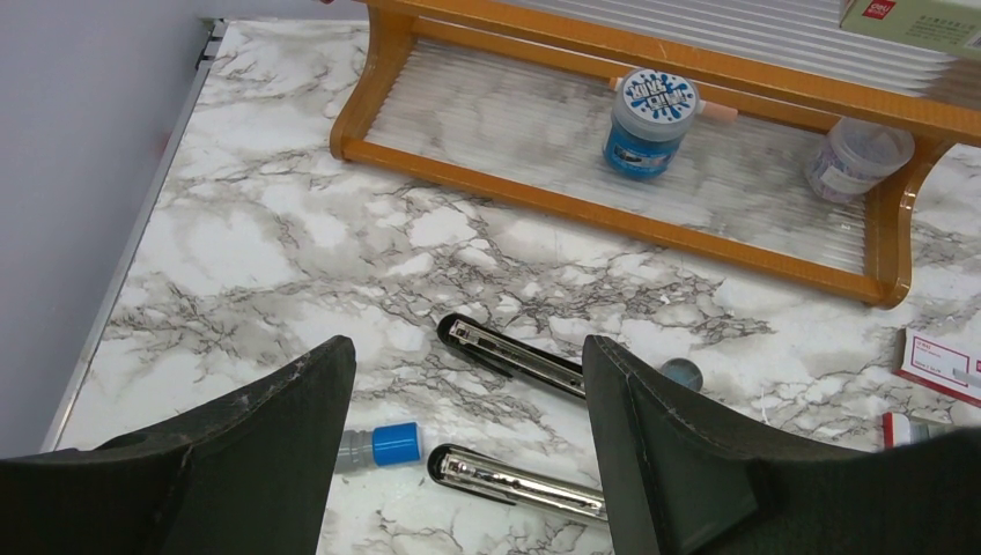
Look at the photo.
Operator: How much lateral travel brings the tool tip in line with the silver channel near x=532, y=364?
(A) left by 3.6 centimetres (B) right by 3.6 centimetres
Robot: B
Operator: I wonder which is closer to the gripper fingertips, the red-and-white box near x=942, y=367 or the blue-lidded jar near x=655, y=103.
(A) the blue-lidded jar (B) the red-and-white box
Robot: A
Operator: How far forward must the end effector still travel before its fingertips draw level with the small blue cap near x=397, y=444?
(A) 5.6 centimetres (B) 9.4 centimetres
Robot: A
Operator: Where along the depth axis is the silver channel near x=532, y=364, counting from the camera?
(A) 36.8 centimetres (B) 67.8 centimetres (C) 124.7 centimetres
Robot: A
Operator: How far left or right should I steer the arm to line up with the small blue cap near x=397, y=444?
(A) left by 6.0 centimetres (B) right by 6.0 centimetres
Robot: A
